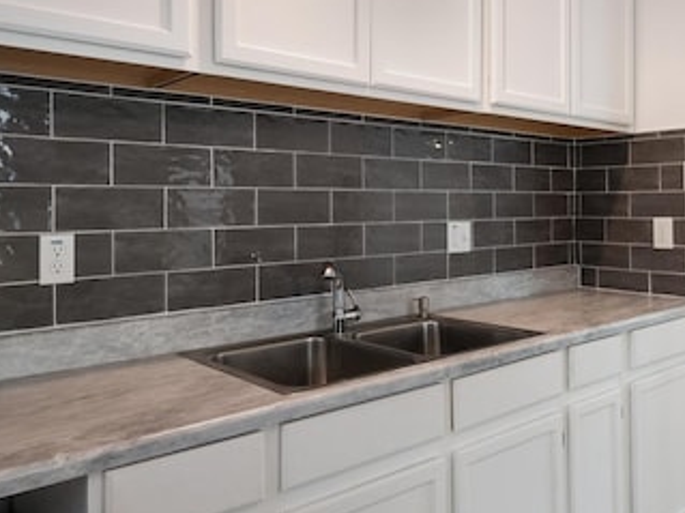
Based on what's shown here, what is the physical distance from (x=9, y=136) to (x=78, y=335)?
49 centimetres

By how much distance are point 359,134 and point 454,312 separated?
2.38ft

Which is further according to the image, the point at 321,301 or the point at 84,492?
the point at 321,301

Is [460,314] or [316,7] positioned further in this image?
[460,314]

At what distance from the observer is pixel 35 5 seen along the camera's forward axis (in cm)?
134

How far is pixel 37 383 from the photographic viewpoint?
1609 millimetres

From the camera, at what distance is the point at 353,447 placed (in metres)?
1.47

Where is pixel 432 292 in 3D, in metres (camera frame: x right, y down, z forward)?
(0.34, 0.13, 2.37)

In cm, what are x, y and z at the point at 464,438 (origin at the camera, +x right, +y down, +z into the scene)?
(32, 46, 167)

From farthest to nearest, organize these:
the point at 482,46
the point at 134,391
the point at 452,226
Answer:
the point at 452,226 > the point at 482,46 > the point at 134,391

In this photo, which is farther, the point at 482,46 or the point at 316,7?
the point at 482,46

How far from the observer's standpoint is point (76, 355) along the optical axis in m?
1.73

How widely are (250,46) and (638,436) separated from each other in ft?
5.70

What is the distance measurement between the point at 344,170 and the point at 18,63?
3.08 feet

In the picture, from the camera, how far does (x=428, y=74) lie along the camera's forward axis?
6.20 ft

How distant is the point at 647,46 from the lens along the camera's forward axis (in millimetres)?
2486

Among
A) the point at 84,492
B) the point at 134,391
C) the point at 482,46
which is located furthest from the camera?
the point at 482,46

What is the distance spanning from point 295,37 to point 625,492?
176 cm

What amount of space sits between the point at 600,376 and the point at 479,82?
1.01 meters

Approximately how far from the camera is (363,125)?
7.15 feet

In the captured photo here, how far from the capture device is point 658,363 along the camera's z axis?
85.8 inches

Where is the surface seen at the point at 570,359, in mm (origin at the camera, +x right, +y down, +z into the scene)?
(688, 311, 1900)

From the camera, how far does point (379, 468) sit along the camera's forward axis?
1.52 m
